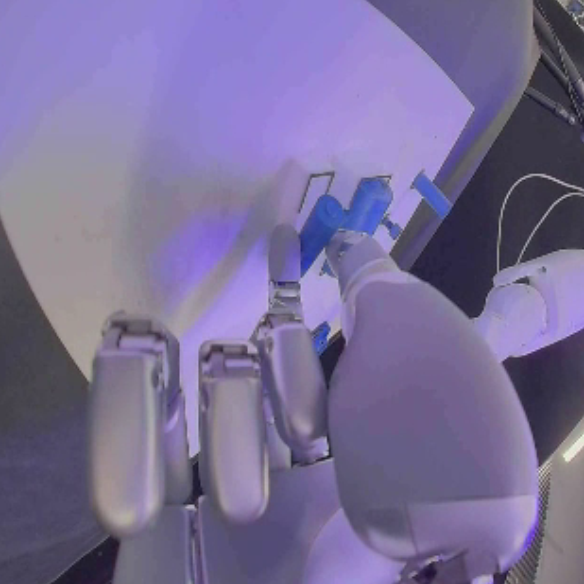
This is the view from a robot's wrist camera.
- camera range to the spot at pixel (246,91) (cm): 7.8
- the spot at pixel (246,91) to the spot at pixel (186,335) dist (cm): 10.6
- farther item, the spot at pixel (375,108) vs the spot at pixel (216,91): spot at pixel (375,108)
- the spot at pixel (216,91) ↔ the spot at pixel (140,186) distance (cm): 3.4
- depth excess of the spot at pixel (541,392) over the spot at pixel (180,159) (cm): 56.6
